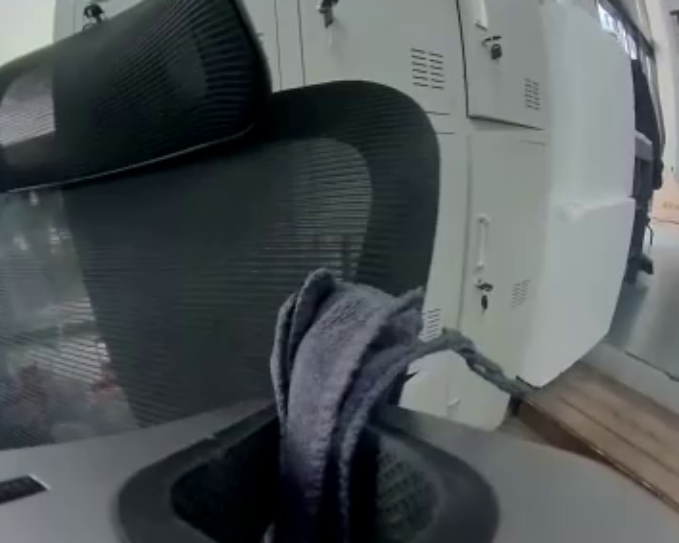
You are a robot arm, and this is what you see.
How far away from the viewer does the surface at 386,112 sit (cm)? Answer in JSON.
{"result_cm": 16.4}
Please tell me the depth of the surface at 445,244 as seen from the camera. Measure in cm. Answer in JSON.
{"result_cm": 50.9}
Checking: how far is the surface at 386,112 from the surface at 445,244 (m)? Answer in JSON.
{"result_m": 0.384}
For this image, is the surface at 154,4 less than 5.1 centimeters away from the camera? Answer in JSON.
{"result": false}
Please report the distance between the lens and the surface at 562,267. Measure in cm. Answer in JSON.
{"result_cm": 65.3}
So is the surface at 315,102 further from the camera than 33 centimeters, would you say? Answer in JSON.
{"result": false}
